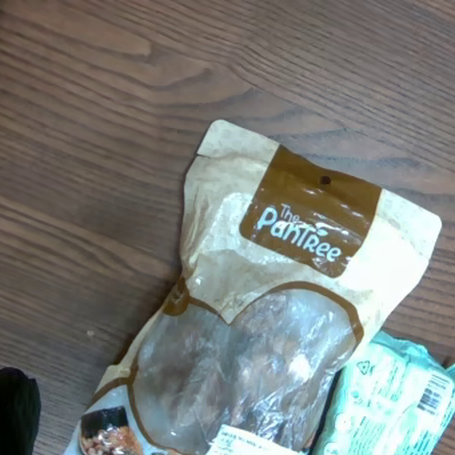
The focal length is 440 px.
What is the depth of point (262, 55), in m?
0.27
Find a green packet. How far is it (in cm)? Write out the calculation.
Location: (396, 395)
Endpoints: (333, 399), (437, 442)
Apparent span = sqrt((437 - 333)^2 + (442 - 399)^2) = 113 px
True span ≈ 7.1 cm
Distance = focal length * true span / apparent span = 440 * 7.1 / 113 = 27.6 cm
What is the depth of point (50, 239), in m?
0.27
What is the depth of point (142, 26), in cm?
26.5
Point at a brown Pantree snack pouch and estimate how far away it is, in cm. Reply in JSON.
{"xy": [308, 246], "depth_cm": 25.2}
